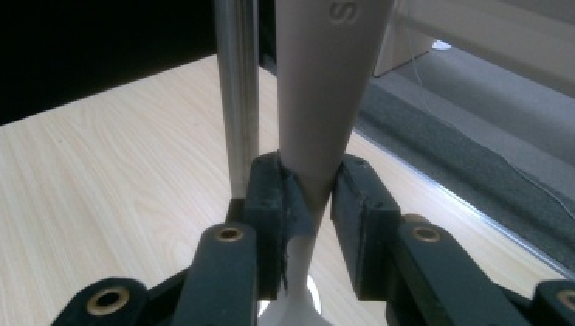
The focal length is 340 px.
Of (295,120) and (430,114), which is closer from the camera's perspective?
(295,120)

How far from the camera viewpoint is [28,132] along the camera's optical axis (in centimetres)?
51.9

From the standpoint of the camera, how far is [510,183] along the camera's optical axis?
5.674ft

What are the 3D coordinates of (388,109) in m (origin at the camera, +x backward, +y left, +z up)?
(-2.079, -0.616, 0.328)

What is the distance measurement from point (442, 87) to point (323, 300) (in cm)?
226.0

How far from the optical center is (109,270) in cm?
37.7

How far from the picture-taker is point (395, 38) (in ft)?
6.96

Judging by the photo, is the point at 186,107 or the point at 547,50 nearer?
the point at 186,107

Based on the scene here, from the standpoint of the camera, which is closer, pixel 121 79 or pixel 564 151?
pixel 121 79

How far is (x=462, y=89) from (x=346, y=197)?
254.7 centimetres

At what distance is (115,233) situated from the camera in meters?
0.41

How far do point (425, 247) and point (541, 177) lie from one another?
7.001 feet

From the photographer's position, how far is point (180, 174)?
0.48 meters

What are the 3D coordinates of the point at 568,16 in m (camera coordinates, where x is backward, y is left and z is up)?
(-1.416, -1.158, 0.606)

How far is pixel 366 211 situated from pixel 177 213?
1.311 feet

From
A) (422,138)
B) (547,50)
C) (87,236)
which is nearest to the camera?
(87,236)

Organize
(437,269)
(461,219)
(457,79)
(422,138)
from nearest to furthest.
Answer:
(437,269)
(461,219)
(422,138)
(457,79)

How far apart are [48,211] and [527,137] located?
7.641ft

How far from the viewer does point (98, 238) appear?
403 millimetres

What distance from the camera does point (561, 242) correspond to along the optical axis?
1517 mm

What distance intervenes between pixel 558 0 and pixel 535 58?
9.58 inches

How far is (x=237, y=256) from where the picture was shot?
64 mm

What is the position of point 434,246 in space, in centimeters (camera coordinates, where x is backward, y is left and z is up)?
(-6.8, -2.9, -1.7)
